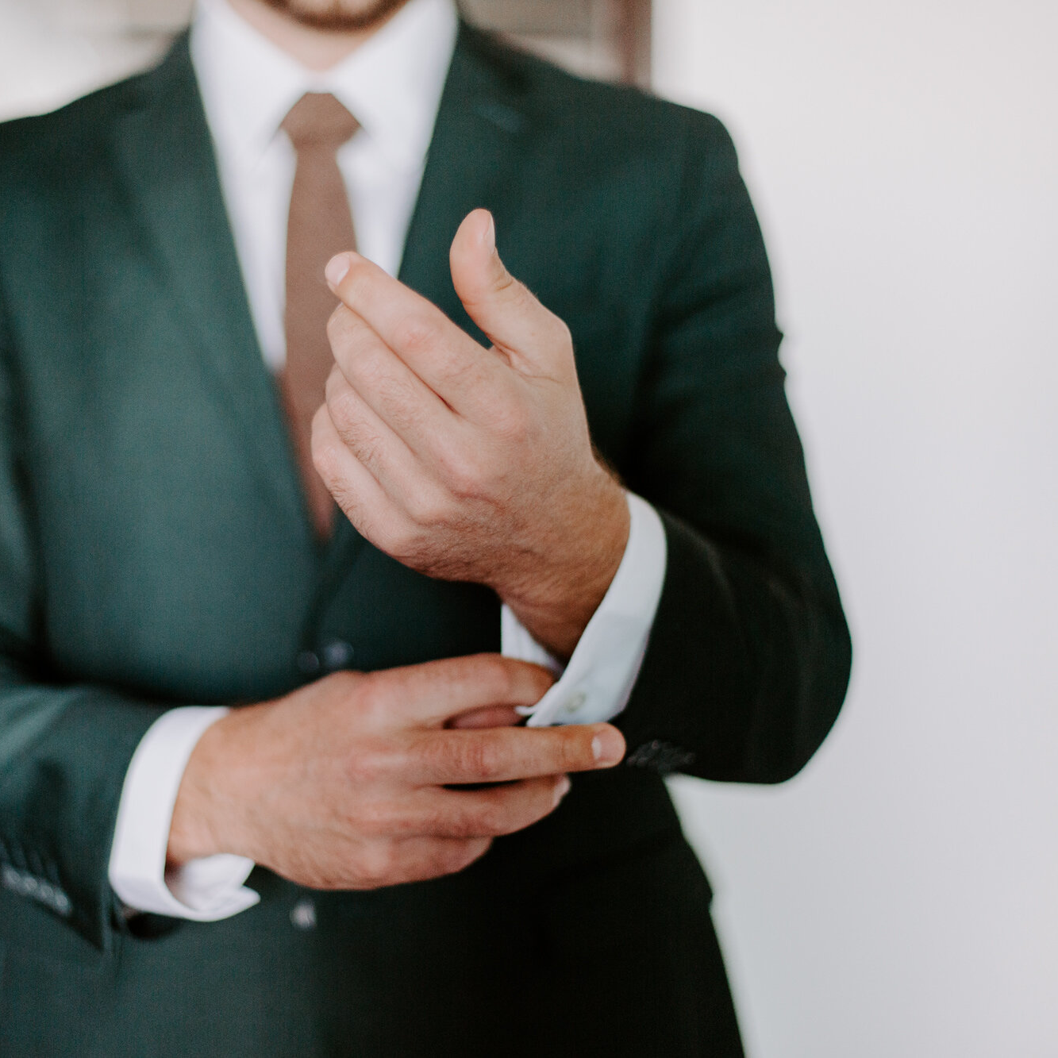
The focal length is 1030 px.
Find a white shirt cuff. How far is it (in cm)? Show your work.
Position in the image: (602, 634)
Edge pixels: (544, 726), (662, 523)
Apparent size = √((662 − 544)² + (726 − 523)²) = 235 px
Physical size ≈ 10.4 cm
Depth = focal length × physical size / apparent size = 1030 × 10.4 / 235 = 45.6 cm
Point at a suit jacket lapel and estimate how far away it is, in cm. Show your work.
Position in the image: (203, 259)
Edge pixels: (146, 78), (289, 517)
Apparent size = √((289 − 146)² + (517 − 78)²) = 462 px
Physical size ≈ 24.8 cm
Depth = focal length × physical size / apparent size = 1030 × 24.8 / 462 = 55.3 cm
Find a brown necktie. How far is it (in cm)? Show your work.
Position in the image: (305, 274)
Edge pixels: (317, 93), (317, 537)
Apparent size = 537 − 93 = 444 px
Physical size ≈ 23.9 cm
Depth = focal length × physical size / apparent size = 1030 × 23.9 / 444 = 55.4 cm
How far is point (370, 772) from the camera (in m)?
0.453
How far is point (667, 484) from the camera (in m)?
0.550
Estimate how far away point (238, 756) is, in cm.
49.2
